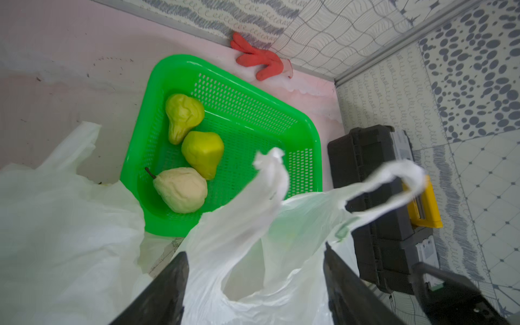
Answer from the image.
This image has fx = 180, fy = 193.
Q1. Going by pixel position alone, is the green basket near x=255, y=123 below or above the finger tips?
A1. above

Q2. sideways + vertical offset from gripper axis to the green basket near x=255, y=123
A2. left by 0.002 m, down by 0.042 m

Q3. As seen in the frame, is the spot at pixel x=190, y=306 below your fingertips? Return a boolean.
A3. true

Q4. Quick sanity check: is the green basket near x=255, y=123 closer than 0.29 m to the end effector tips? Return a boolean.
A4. false

